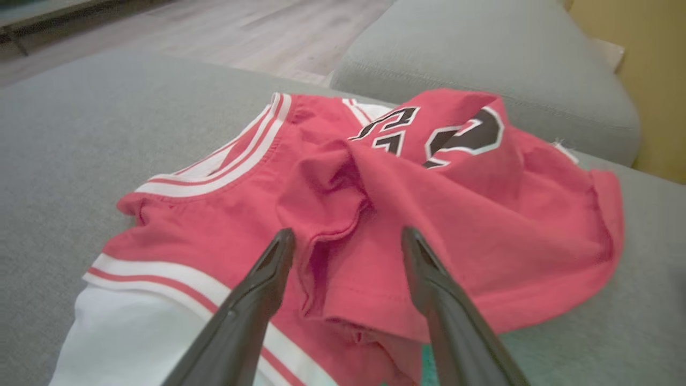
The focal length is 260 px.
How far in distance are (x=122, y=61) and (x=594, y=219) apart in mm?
574

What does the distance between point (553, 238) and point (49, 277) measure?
0.288 metres

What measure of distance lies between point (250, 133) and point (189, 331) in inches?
5.63

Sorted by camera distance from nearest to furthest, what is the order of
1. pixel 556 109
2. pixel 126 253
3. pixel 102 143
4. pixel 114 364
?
pixel 114 364 < pixel 126 253 < pixel 102 143 < pixel 556 109

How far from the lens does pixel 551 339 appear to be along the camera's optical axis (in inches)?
5.42

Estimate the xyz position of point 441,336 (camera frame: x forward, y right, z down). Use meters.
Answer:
(0.068, 0.026, 0.032)

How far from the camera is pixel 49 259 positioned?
15.7 cm

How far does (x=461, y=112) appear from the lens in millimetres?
171

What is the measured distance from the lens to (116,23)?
1525 millimetres

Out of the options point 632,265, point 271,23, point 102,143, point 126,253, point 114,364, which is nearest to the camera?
point 114,364

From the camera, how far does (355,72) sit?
0.487 metres

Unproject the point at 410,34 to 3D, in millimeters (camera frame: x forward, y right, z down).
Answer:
(506, 130, -351)

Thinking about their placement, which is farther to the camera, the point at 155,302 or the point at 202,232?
the point at 202,232

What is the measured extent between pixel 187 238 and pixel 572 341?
0.715 ft

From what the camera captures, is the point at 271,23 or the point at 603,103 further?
the point at 271,23

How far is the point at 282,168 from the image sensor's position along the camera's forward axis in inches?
7.27

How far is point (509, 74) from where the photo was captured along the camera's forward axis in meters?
0.437

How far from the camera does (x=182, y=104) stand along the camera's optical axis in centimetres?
27.4

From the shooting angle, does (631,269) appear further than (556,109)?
No

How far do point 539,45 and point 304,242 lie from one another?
2.211 feet

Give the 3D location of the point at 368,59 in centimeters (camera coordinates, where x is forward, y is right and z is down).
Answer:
(48.1, 4.7, -28.5)

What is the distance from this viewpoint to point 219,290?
5.17 inches

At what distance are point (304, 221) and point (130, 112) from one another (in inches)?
10.48
